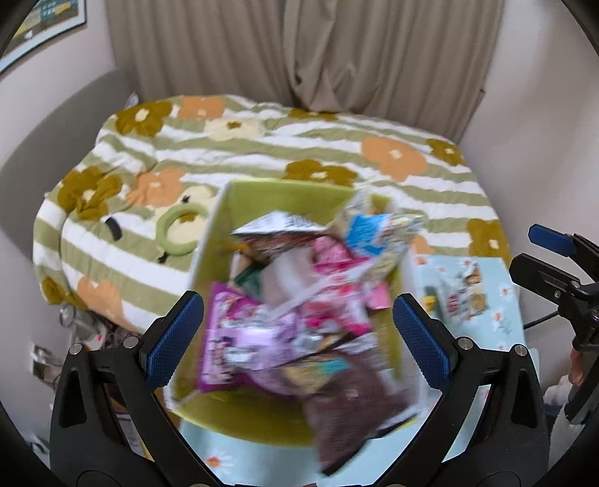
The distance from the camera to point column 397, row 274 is 29.7 centimeters.
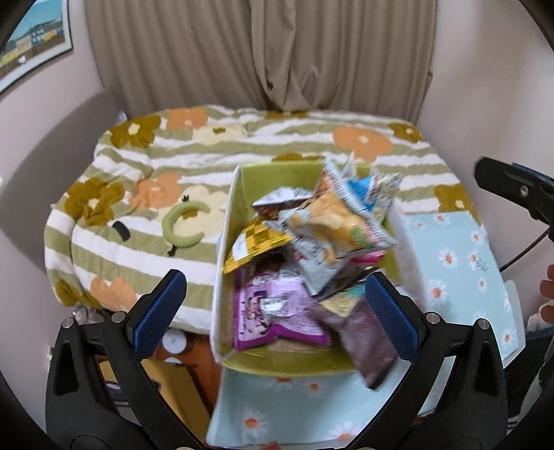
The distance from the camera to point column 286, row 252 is 27.8 centimeters.
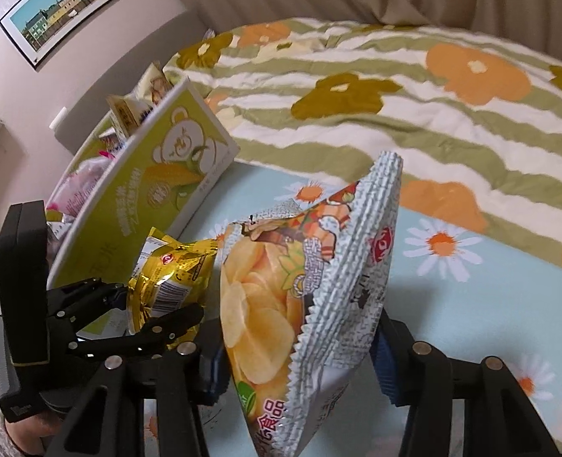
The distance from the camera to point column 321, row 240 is 8.5 centimeters.
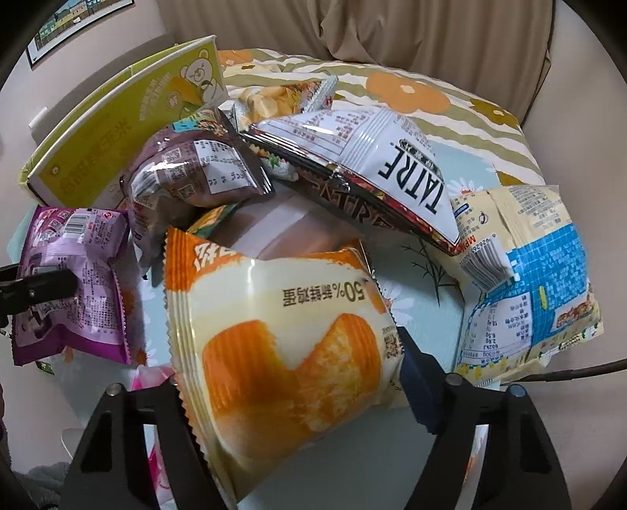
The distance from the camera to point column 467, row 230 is 10.5 centimeters.
